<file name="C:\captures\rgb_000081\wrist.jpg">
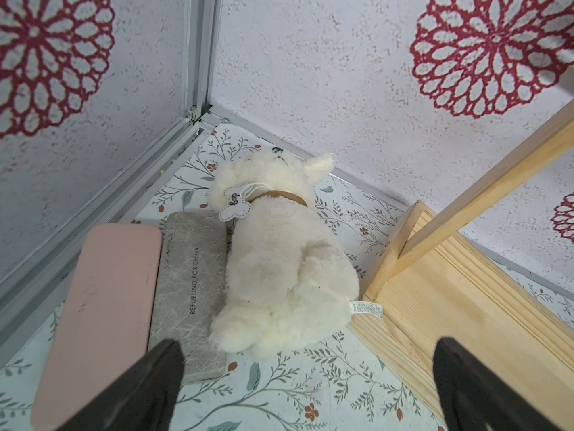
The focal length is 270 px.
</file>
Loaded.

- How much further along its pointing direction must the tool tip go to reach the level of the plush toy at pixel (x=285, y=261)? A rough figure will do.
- 12cm
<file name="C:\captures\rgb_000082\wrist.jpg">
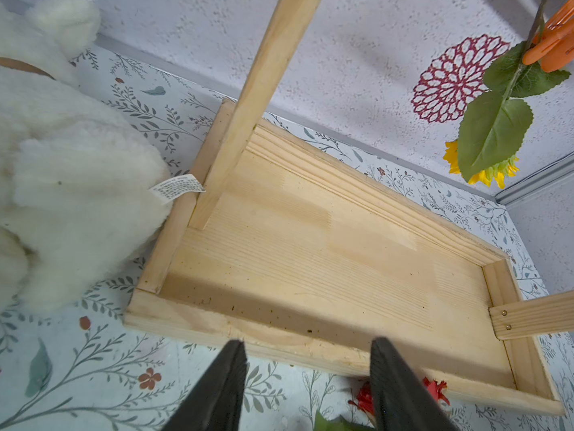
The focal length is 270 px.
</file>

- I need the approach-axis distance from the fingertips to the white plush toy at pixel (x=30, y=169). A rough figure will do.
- 6cm
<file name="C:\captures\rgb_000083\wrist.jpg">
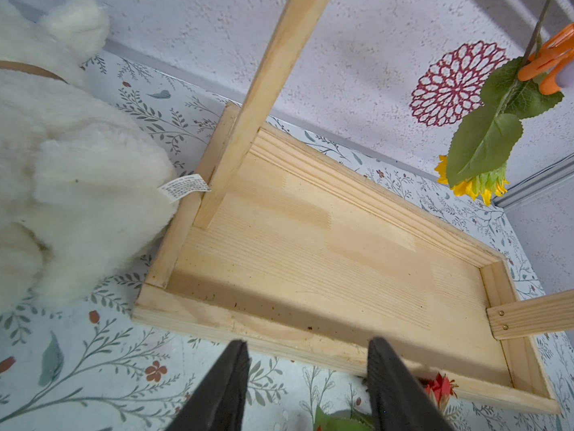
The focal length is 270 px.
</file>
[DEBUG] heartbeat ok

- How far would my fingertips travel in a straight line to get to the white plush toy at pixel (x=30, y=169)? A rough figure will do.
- 17cm
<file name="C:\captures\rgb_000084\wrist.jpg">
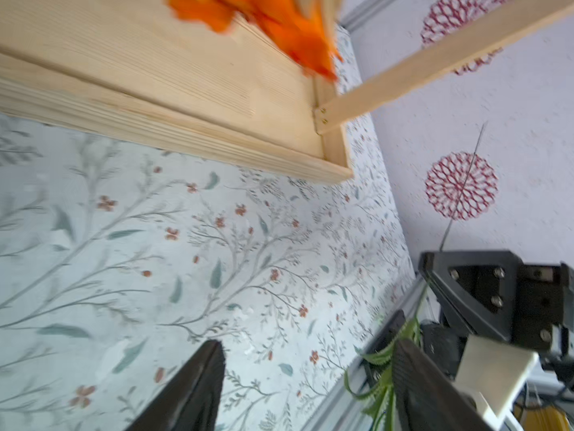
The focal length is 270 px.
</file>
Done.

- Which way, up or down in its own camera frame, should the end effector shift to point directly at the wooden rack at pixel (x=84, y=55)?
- up
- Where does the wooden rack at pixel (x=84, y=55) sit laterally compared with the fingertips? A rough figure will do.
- left: 21cm
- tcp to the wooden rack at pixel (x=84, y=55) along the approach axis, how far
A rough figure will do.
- 22cm
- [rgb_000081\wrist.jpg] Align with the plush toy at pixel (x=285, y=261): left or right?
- left
